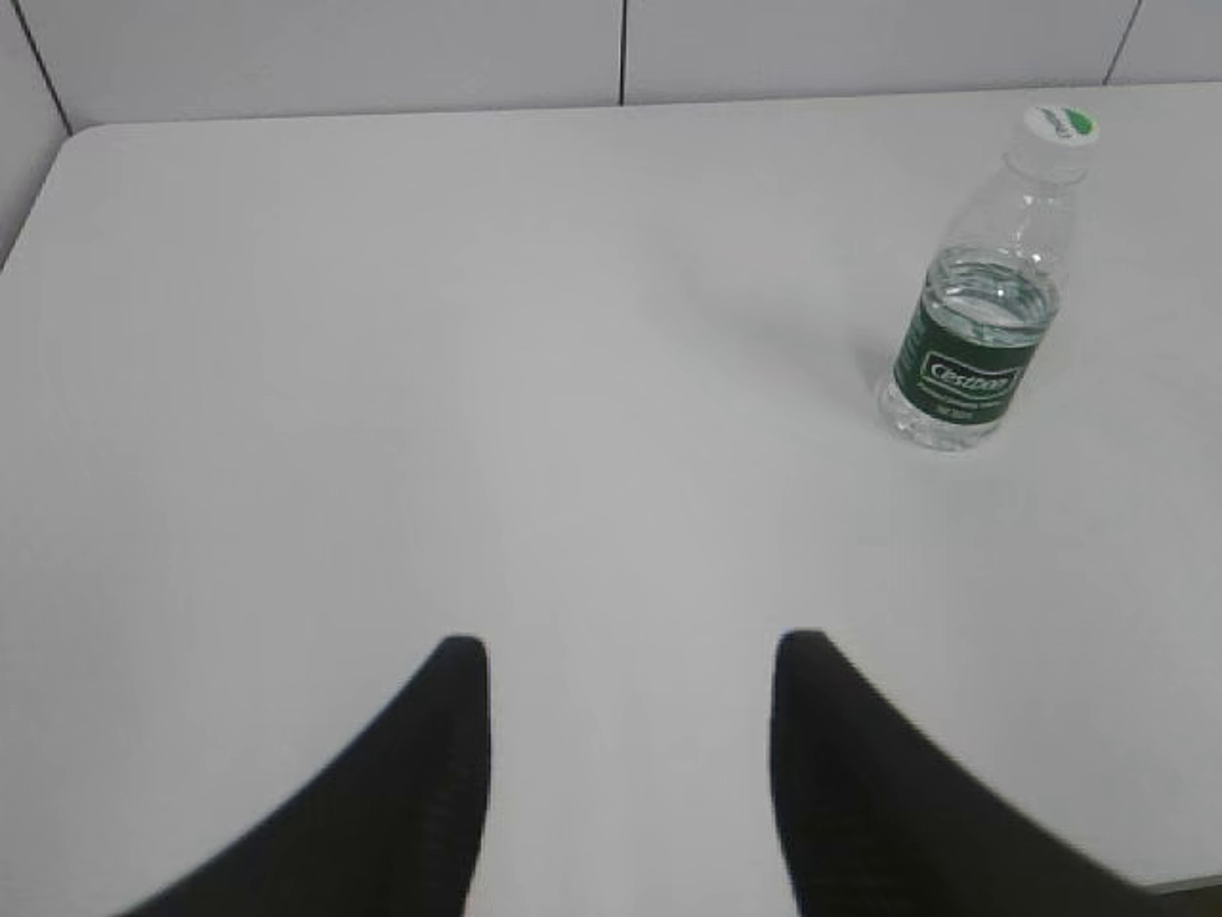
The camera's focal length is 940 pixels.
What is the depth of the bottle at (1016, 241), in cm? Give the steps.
True size ≈ 16.9 cm
Endpoints: (917, 442), (1081, 112)
Size in pixels = √((1081 - 917)² + (442 - 112)²) = 369 px
Depth = focal length · true size / size in pixels = 940 · 16.9 / 369 = 43.1 cm
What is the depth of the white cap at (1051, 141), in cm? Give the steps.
True size ≈ 3.2 cm
Endpoints: (1017, 130), (1091, 155)
Size in pixels = √((1091 - 1017)² + (155 - 130)²) = 78 px
Depth = focal length · true size / size in pixels = 940 · 3.2 / 78 = 38.6 cm
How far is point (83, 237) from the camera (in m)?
0.598
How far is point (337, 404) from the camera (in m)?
0.503
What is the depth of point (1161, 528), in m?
0.457
